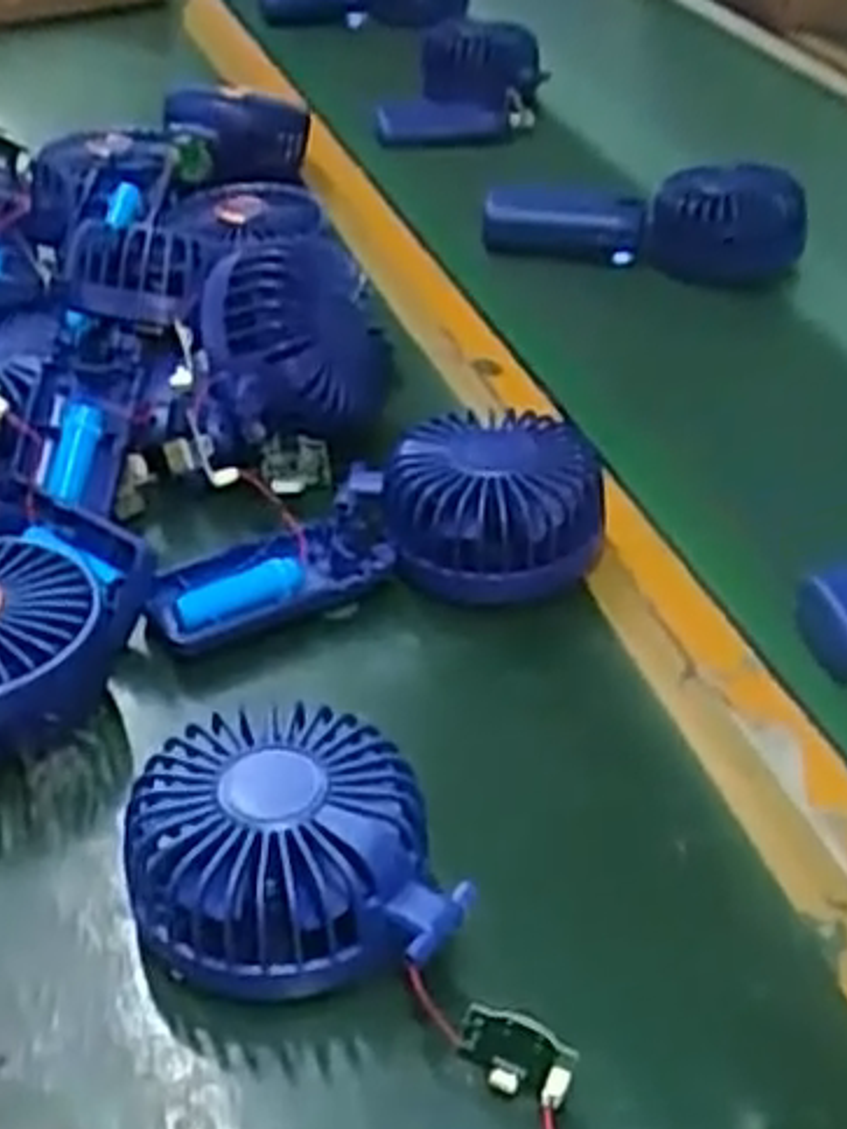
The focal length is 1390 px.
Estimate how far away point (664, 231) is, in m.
0.774
